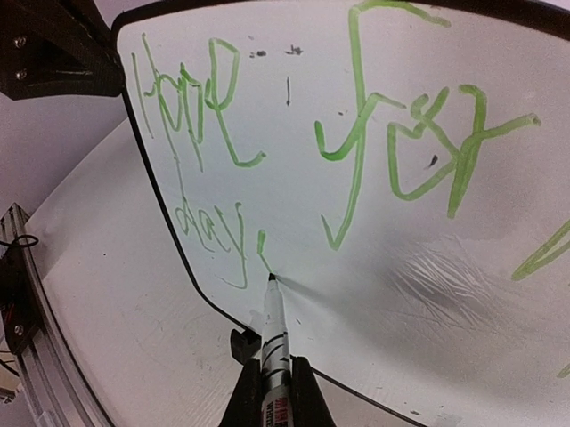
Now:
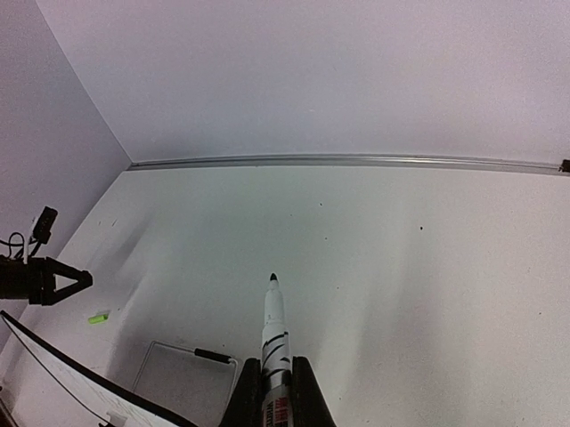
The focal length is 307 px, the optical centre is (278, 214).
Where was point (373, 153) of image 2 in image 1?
out of view
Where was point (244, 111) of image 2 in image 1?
out of view
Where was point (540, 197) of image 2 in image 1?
out of view
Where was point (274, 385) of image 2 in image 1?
on the gripper
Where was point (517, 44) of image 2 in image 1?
out of view
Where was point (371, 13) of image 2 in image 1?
out of view
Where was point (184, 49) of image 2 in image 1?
out of view
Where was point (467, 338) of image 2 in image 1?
out of view
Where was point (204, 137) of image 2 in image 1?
out of view
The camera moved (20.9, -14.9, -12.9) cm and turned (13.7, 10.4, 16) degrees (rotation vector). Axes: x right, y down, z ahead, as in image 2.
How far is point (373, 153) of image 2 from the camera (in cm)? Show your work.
Same point in image 1: out of view, so can't triangulate
Estimated depth: about 57.4 cm
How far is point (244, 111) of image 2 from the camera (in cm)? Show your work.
Same point in image 1: out of view, so can't triangulate
Estimated depth: about 60.8 cm
